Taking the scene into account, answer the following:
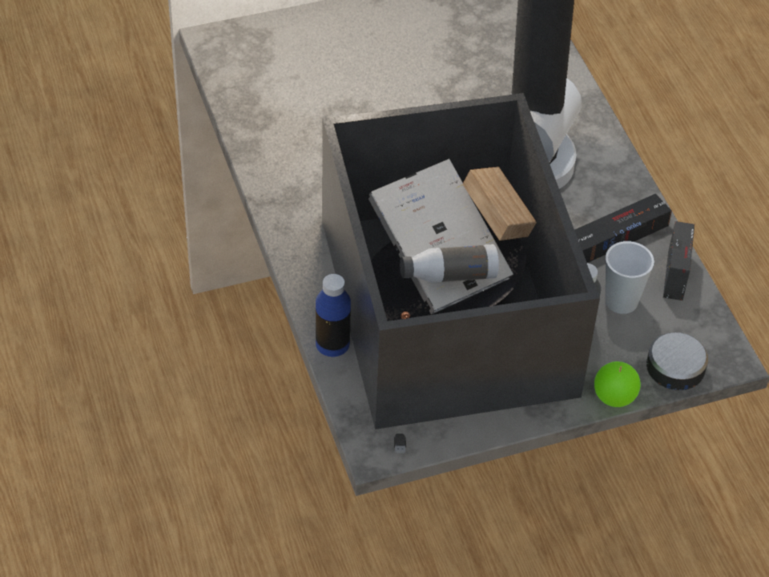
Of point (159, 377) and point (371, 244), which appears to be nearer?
point (371, 244)

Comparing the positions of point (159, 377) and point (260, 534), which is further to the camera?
point (159, 377)

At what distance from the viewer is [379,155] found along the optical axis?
2.694 m

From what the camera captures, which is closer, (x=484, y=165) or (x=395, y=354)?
(x=395, y=354)

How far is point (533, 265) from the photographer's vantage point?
8.879 ft

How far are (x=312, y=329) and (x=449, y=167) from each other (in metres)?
0.309

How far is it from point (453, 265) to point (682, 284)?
377mm

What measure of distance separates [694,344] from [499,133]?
16.79 inches

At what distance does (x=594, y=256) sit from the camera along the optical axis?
275.5 cm

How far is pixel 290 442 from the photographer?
3371mm

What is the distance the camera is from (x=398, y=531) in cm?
325.3

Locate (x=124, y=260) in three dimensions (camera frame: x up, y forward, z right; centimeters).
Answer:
(5.7, 364.7, -52.0)

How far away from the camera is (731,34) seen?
13.588ft

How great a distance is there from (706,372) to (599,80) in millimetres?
1514

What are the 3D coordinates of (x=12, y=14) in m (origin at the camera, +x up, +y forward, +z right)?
(0.619, 4.111, -0.839)

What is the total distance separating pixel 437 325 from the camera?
2.397m

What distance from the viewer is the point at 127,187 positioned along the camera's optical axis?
377.5 centimetres
